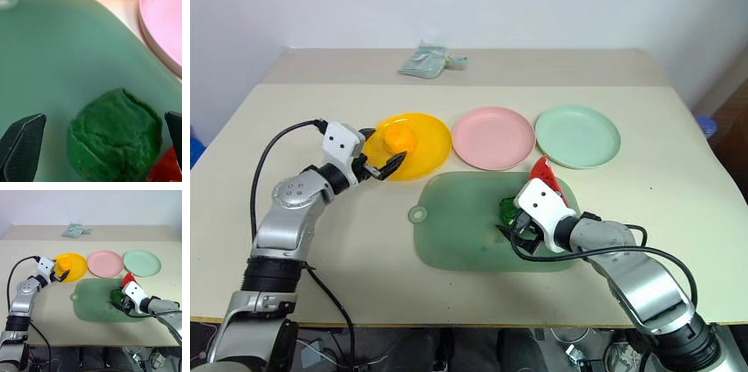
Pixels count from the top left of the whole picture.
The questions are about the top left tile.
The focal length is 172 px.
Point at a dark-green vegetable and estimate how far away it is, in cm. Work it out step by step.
Location: (113, 134)
Opposite edges: (82, 109), (146, 171)
Size in pixels = √((146 - 82)² + (171 - 109)²) = 89 px
Physical size ≈ 5.1 cm
Distance = focal length × physical size / size in pixels = 172 × 5.1 / 89 = 9.9 cm
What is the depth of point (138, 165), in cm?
9.1
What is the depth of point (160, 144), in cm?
10.2
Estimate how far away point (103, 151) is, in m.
0.090
